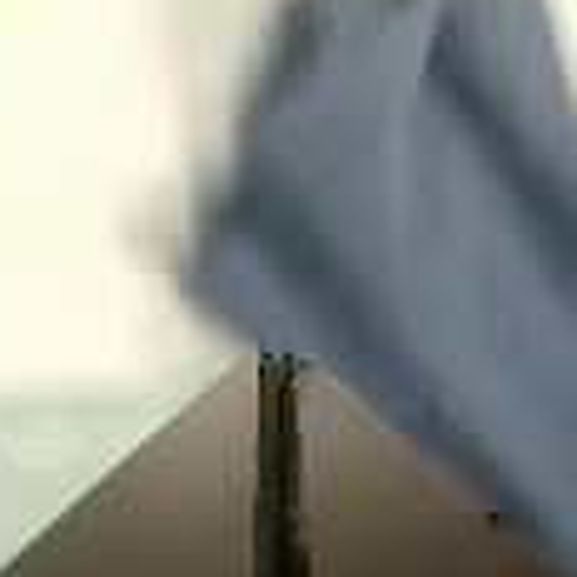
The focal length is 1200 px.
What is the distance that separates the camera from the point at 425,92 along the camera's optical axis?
495mm

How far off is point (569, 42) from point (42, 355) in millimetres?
286

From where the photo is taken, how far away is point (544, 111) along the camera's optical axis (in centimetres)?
52.8

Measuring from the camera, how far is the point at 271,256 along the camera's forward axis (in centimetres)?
45.2

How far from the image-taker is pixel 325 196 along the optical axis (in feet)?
1.525

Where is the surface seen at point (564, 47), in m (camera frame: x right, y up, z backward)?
(0.126, 0.110, -0.540)

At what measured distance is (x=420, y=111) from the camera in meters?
0.493

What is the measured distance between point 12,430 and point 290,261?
0.122m

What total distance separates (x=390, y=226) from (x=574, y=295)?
102mm

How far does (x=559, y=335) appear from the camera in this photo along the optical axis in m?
0.521

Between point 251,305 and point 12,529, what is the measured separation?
117 millimetres

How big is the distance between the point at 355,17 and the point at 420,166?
0.219ft

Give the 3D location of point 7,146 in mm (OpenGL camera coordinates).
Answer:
(-96, 48, -406)

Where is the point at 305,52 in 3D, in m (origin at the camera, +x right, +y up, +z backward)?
(0.007, 0.093, -0.468)

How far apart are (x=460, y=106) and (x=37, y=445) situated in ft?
0.744

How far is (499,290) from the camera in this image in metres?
0.506

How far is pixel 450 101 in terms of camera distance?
50.2cm

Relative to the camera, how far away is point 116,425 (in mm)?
419
